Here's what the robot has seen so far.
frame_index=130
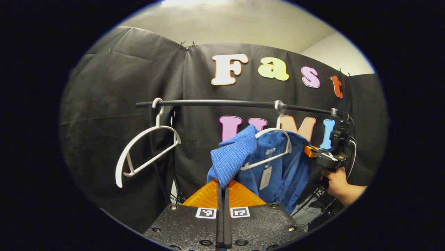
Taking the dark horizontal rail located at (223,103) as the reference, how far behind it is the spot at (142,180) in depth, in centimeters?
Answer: 16.3 centimeters.
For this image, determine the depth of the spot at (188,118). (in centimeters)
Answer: 75.1 centimeters.
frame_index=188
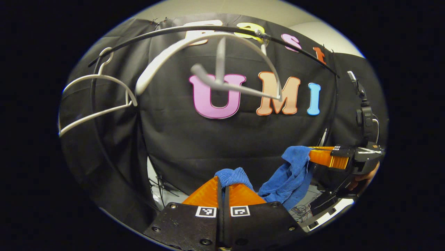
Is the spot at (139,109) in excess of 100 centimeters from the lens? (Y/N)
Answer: N.
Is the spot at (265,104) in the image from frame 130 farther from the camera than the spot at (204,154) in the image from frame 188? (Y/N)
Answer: N.
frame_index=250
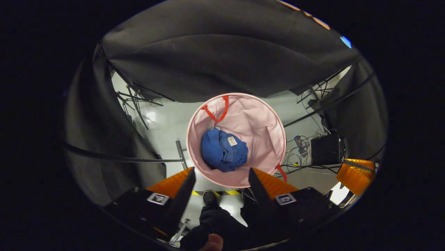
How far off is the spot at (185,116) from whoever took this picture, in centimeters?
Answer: 89.1 centimeters.
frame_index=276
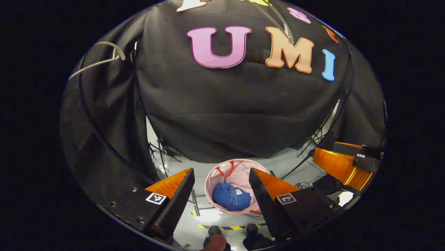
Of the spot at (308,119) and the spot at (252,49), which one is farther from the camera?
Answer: The spot at (308,119).
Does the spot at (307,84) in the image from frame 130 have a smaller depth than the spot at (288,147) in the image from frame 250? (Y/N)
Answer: Y.
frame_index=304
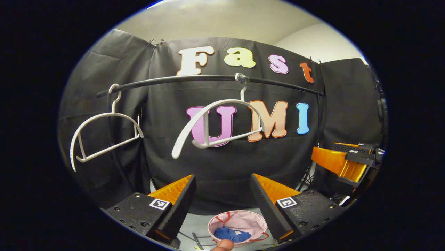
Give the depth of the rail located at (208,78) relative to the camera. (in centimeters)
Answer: 20.6 centimeters.
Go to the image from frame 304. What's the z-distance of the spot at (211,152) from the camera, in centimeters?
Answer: 63.2 centimeters.
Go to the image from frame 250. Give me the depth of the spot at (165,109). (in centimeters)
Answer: 88.4 centimeters.
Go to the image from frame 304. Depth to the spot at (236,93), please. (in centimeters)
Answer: 63.4 centimeters.
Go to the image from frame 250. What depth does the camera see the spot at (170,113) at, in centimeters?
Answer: 88.4 centimeters.
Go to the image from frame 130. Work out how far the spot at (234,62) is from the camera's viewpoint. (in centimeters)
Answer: 72.5 centimeters.
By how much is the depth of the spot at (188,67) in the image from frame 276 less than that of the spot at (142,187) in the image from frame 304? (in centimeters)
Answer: 9.4 centimeters.
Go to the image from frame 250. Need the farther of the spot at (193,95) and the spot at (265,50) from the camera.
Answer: The spot at (193,95).
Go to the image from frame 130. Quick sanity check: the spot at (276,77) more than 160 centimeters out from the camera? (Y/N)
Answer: N.
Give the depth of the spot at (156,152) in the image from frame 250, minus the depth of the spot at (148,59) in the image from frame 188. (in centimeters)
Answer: 33.9 centimeters.
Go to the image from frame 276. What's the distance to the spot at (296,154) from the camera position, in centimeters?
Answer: 97.2 centimeters.
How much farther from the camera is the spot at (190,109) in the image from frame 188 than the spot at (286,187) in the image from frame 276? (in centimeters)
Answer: 50.0 centimeters.
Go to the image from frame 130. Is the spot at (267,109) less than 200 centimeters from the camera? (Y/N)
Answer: Y.
